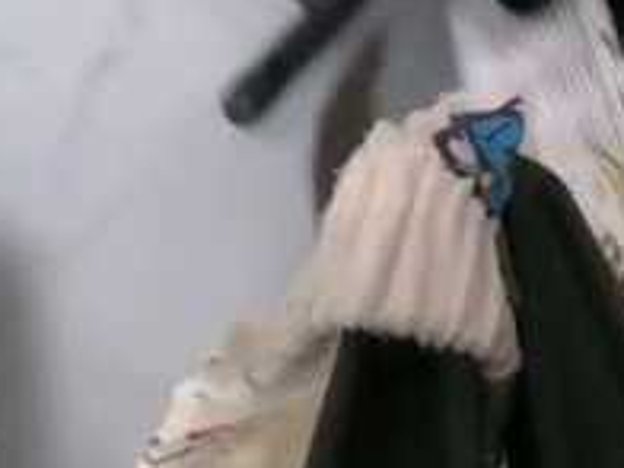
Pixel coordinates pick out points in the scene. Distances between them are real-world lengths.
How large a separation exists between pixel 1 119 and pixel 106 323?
0.635ft

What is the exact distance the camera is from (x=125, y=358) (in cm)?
88.4

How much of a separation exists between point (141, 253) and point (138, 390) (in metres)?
0.12

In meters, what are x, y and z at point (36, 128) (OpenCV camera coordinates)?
(-0.233, -0.090, 0.894)

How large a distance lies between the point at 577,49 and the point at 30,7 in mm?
550

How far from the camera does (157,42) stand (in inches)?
36.77

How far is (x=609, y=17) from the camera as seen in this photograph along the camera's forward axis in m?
0.51

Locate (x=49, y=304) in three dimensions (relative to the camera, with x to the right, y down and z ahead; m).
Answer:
(-0.216, 0.058, 0.874)

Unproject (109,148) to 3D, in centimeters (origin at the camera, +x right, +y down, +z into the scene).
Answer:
(-17.4, -7.5, 90.8)

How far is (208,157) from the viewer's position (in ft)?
3.05

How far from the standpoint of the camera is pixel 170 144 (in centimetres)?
92.2

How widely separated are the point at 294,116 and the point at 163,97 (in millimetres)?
119

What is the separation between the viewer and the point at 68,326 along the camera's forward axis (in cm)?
87.5

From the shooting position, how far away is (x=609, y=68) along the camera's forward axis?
0.51m

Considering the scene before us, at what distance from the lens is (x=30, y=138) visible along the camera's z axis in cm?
89.1

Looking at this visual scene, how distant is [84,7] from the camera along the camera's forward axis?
922mm
